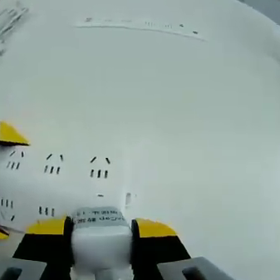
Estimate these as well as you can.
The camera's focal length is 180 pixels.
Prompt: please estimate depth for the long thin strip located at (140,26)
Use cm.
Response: 30.5

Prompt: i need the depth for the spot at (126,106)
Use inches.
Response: 8.7

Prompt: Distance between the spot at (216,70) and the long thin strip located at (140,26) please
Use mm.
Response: 171

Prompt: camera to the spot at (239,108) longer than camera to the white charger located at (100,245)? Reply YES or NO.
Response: YES

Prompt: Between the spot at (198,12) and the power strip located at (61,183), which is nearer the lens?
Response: power strip located at (61,183)

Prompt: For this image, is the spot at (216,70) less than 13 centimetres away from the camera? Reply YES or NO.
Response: NO

